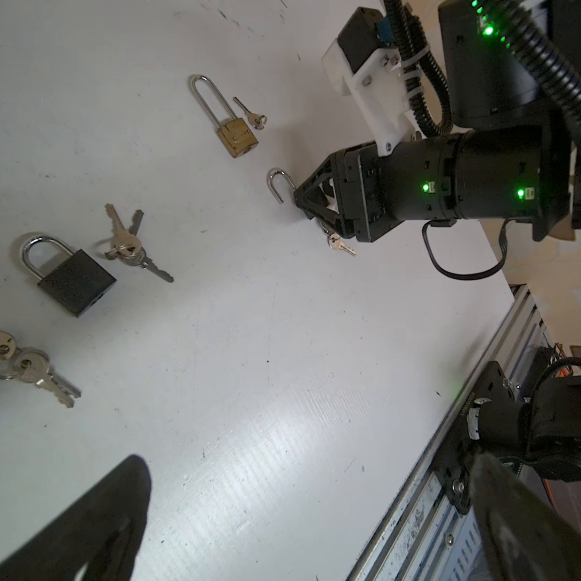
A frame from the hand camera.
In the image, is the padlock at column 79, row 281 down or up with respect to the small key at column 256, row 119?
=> Down
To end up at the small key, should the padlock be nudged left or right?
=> Right
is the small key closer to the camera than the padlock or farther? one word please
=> Farther
